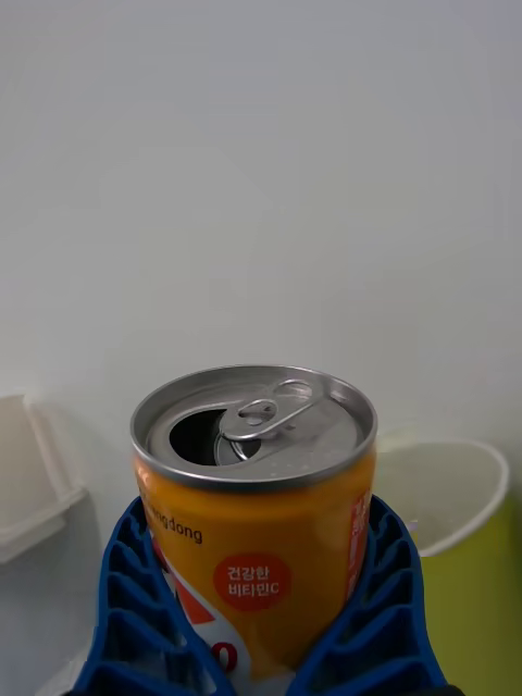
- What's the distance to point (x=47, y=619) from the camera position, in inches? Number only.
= 44.2
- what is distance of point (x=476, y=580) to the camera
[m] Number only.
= 0.278
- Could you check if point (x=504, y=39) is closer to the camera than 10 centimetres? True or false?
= False.
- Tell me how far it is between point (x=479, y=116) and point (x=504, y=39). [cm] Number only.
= 4.8
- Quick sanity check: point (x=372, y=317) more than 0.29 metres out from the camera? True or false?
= True.
